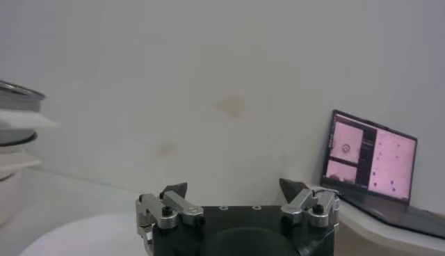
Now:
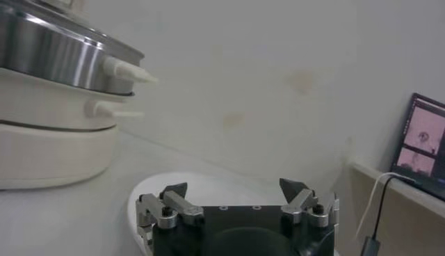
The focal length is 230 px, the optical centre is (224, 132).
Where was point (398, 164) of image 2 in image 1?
[327, 176]
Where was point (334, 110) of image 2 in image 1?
[266, 131]
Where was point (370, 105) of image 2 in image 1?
[297, 123]
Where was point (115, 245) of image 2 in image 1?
out of view
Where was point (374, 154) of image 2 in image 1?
[306, 168]
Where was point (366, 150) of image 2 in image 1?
[299, 165]
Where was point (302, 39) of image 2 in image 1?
[229, 66]
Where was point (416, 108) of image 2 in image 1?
[337, 123]
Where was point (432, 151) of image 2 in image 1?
[353, 160]
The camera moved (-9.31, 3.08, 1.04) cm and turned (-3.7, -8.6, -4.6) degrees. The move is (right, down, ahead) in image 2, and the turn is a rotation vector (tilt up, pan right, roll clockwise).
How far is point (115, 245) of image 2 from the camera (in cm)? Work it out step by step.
Match in image 1: out of view, so can't triangulate
Estimated depth ~ 26.3 cm
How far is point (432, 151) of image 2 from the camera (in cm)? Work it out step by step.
Match in image 1: (353, 160)
Lens distortion: small
Without the rotation = (353, 160) rotated by (3.7, 8.6, 4.6) degrees = (399, 160)
Disparity in x = 399 - 432 = -33 px
Pixels from centre = 399 - 224 = 175 px
Depth = (focal length * move right - pixels from centre * move ahead) / disparity = (230 * (-9.31) - 175 * 1.04) / (-33) = (-2141.3 - 182) / (-33) = -2323.3 / (-33) = 70.4 cm
